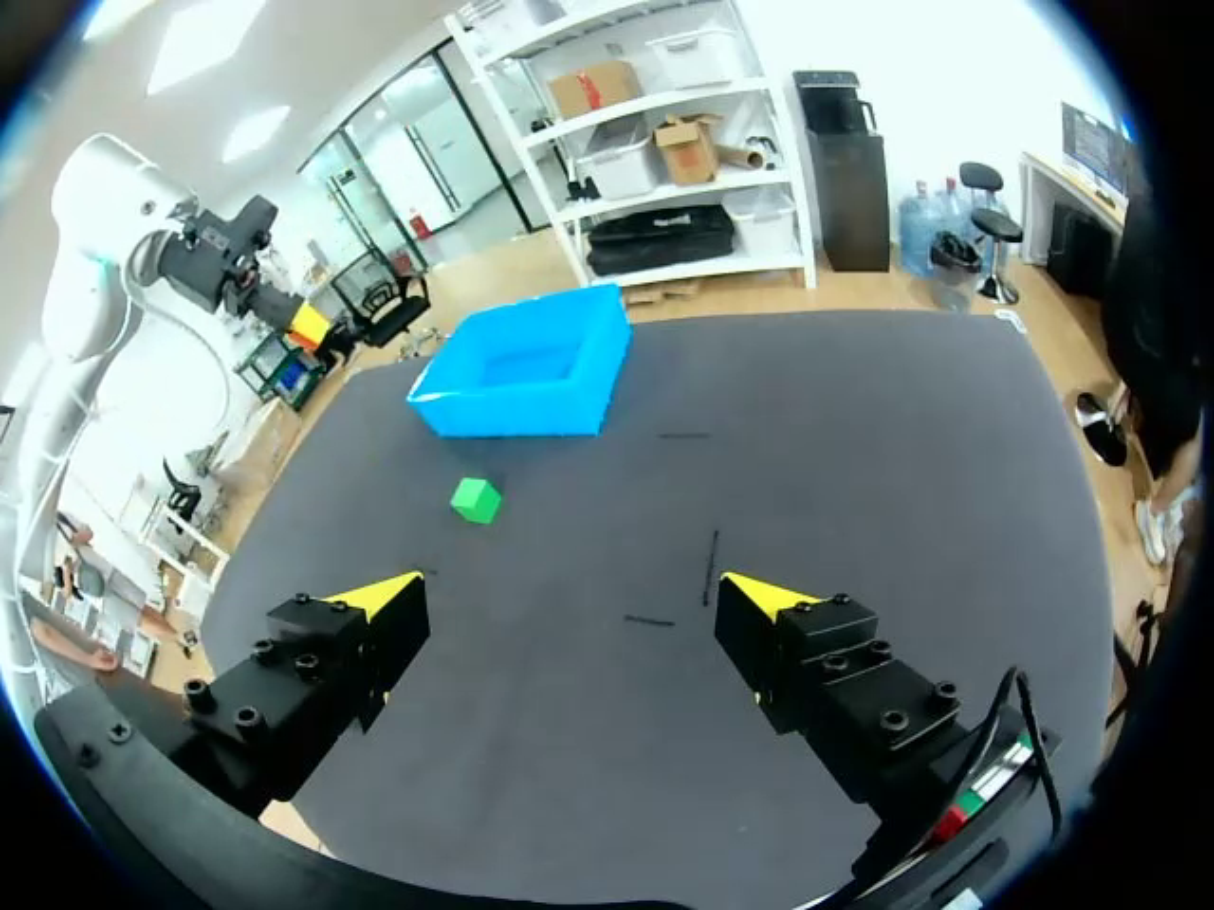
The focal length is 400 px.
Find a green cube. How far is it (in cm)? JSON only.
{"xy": [478, 499], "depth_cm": 35.4}
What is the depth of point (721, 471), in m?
0.308
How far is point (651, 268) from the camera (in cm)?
177.2
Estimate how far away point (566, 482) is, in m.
0.364
